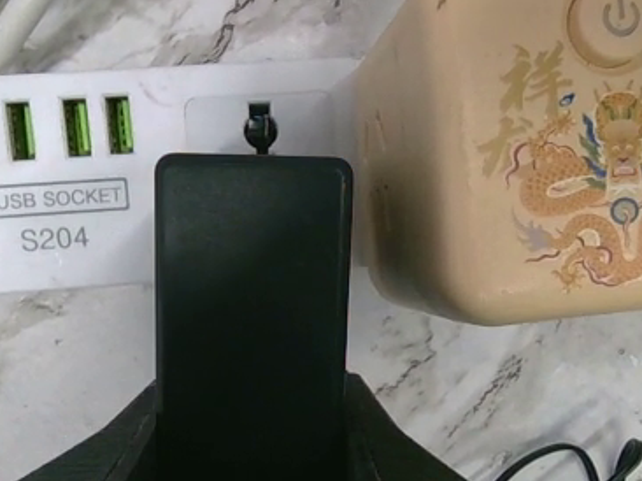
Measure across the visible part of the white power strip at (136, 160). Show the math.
True span ≈ 4.7 cm
Edge pixels: (131, 71), (145, 281)
Span in the image = √((145 − 131)² + (281 − 71)²) = 210 px
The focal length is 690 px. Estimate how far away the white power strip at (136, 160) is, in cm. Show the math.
Distance = focal length × true span / span in the image = 690 × 4.7 / 210 = 15.4 cm
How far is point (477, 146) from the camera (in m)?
0.101
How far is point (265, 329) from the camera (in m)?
0.107
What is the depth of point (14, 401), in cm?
19.3
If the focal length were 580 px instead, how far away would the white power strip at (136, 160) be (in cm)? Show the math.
Distance = focal length × true span / span in the image = 580 × 4.7 / 210 = 13.0 cm
